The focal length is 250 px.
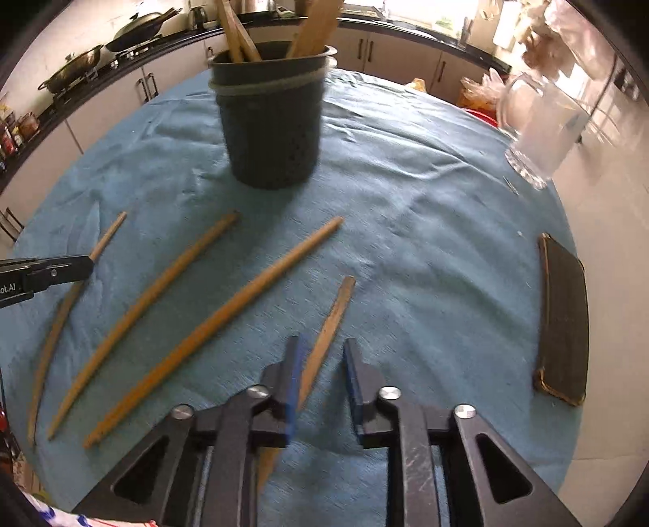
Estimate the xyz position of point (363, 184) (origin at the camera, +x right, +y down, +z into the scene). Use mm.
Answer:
(34, -77, 187)

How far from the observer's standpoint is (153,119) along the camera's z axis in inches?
9.55

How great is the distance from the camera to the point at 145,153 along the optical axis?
0.203 metres

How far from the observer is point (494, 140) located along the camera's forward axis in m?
0.269

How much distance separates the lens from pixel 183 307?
0.439 feet

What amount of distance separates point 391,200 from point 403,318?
94 millimetres

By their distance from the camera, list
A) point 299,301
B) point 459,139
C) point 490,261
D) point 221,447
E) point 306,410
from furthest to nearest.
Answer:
point 459,139, point 490,261, point 299,301, point 306,410, point 221,447

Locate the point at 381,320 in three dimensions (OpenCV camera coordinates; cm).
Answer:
(3.4, 2.3, 13.8)

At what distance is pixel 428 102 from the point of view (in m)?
0.297

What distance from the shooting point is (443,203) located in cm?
18.5

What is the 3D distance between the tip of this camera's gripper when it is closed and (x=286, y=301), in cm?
3.3

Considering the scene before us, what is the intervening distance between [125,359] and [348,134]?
26.9cm

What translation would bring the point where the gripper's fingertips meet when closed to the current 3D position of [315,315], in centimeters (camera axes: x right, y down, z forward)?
(-0.4, -1.7, 0.8)

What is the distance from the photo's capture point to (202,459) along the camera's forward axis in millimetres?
57

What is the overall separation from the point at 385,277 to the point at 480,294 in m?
0.073

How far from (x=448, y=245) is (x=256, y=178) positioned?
15.0 centimetres

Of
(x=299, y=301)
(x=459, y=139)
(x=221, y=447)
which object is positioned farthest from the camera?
(x=459, y=139)

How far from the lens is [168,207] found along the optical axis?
0.550 feet

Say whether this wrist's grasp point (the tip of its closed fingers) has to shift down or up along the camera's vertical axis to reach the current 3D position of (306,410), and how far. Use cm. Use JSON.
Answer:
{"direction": "down", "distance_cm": 2.9}

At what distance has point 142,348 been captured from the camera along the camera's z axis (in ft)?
0.392

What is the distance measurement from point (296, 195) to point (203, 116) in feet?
0.660

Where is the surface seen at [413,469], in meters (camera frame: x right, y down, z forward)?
(0.021, 0.044, 0.043)

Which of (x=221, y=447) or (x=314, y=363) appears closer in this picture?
(x=221, y=447)

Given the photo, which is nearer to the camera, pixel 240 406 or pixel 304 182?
pixel 240 406

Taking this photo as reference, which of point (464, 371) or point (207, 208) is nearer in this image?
point (464, 371)

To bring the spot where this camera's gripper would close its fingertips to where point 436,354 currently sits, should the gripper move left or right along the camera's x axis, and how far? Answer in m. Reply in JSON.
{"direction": "right", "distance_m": 0.067}

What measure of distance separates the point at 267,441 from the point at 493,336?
0.152 meters
